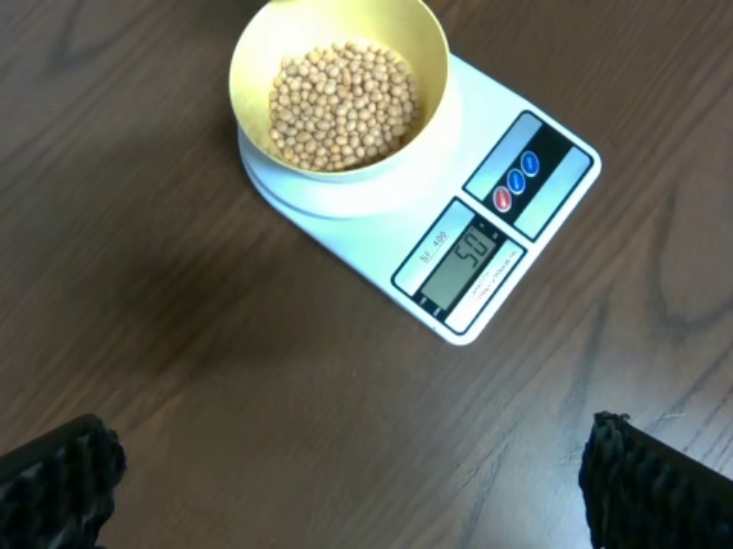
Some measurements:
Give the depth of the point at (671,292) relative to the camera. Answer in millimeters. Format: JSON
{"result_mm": 305}
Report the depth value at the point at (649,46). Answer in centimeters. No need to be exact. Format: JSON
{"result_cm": 34}
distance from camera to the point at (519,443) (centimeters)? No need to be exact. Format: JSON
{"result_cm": 29}
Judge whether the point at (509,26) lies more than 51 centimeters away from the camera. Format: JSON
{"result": false}
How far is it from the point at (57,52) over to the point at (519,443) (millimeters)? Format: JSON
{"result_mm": 444}
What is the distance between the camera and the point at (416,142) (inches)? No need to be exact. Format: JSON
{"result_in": 10}
